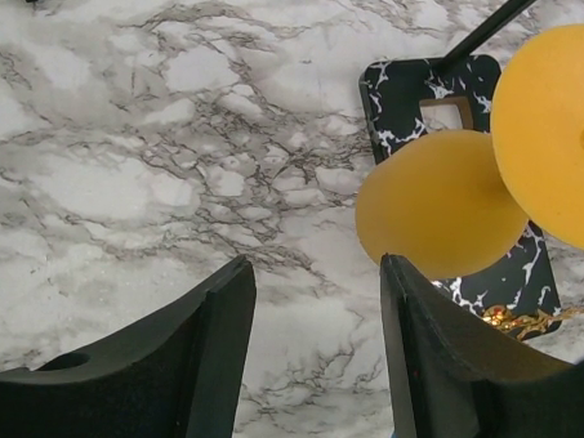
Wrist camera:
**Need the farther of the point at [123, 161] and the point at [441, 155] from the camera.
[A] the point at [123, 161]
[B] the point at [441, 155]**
A

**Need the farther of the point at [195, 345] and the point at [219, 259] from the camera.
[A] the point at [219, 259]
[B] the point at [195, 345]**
A

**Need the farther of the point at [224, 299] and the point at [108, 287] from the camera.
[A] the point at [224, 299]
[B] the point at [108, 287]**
B

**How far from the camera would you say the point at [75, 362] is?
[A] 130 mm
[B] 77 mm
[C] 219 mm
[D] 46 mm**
B

